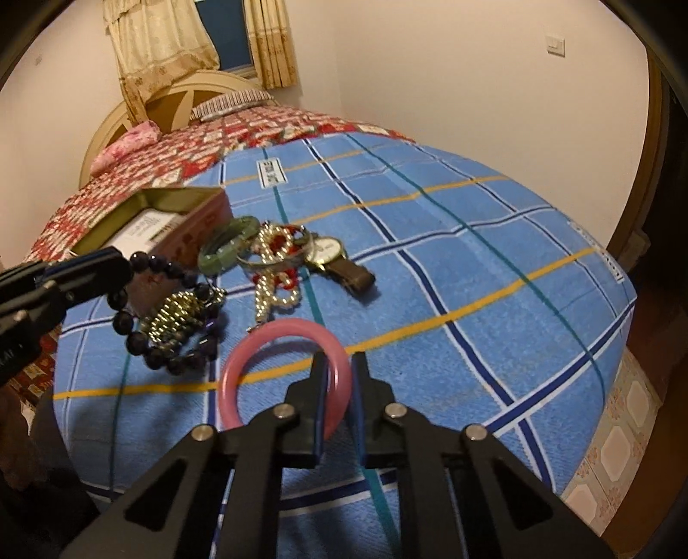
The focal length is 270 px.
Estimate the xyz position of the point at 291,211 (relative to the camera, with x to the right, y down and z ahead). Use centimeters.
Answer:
(-4.9, -9.0, 27.6)

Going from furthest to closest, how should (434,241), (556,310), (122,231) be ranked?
(122,231)
(434,241)
(556,310)

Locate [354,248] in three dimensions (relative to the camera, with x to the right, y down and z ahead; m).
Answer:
(0.016, -0.037, 0.218)

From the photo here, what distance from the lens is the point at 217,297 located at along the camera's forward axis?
191mm

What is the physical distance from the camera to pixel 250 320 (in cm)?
17.8

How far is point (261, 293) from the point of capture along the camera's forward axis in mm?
188

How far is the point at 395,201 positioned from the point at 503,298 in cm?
15.7

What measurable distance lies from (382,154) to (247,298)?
30.3cm

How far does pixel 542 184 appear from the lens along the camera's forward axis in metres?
0.836

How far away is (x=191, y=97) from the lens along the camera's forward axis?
1470mm

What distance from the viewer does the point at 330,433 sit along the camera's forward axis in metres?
0.111

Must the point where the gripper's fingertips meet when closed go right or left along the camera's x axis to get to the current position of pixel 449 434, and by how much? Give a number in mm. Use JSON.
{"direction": "right", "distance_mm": 34}

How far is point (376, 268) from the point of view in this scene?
0.653ft

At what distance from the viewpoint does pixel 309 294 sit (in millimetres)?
190

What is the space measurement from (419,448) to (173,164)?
2.503 ft

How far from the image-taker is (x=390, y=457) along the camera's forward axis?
0.065 m

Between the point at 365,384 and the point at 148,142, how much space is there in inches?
81.68

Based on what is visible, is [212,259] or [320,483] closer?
[320,483]

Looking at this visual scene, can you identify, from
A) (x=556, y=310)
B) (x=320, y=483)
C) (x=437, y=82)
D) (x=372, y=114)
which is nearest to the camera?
(x=320, y=483)

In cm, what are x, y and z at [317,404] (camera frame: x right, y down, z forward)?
(-0.6, 3.7, 8.3)

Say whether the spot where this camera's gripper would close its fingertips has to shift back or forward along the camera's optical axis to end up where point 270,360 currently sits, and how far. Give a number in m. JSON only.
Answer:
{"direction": "forward", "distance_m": 0.025}

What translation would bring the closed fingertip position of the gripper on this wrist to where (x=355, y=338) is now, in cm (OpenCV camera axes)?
(1.1, -0.9, 3.0)

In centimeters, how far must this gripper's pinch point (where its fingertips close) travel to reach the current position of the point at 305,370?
2.8

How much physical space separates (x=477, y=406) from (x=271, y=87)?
2.482 m

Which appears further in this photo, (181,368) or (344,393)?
(181,368)

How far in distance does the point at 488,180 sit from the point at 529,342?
24.0 centimetres

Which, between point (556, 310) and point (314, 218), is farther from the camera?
point (314, 218)
